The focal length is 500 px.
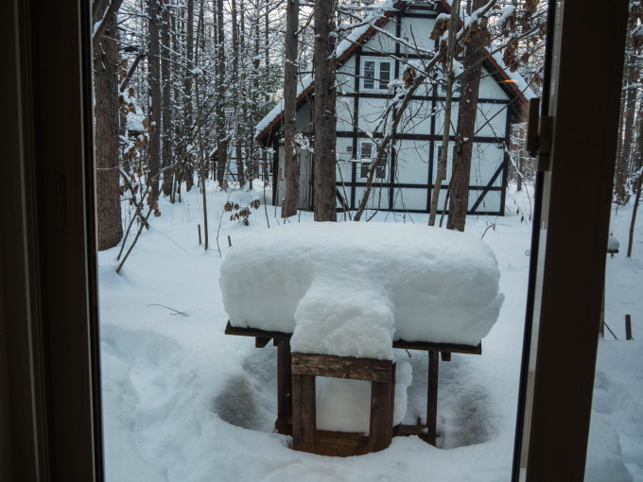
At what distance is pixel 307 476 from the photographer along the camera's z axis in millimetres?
2234

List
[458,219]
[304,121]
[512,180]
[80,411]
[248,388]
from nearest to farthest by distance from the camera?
[80,411], [248,388], [458,219], [304,121], [512,180]

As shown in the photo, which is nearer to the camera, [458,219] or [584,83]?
[584,83]

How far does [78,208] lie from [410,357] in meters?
3.46

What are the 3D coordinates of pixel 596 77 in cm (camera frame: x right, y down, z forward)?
(43, -26, 79)

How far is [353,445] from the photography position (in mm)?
2605

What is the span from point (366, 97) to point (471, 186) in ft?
11.3

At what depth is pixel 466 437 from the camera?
10.1 feet

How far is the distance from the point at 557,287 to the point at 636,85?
14.5 inches

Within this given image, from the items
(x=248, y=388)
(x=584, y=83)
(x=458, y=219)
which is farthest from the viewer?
(x=458, y=219)

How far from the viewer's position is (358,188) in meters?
12.9

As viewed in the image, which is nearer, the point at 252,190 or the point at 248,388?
the point at 248,388

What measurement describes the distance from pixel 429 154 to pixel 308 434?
35.6ft

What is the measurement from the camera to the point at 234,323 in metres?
2.78

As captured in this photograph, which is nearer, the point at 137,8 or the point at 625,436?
the point at 625,436

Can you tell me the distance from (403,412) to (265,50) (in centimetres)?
1256

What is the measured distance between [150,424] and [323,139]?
360 centimetres

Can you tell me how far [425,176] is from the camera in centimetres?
1296

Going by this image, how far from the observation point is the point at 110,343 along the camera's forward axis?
13.0 feet

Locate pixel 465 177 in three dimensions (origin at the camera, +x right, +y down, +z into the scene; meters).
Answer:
(1.65, -0.73, 5.77)

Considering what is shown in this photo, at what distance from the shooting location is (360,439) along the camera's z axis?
2.61 metres

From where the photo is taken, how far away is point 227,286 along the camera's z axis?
271 centimetres

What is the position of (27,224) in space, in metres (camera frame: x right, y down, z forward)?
(-0.52, -0.03, 0.90)
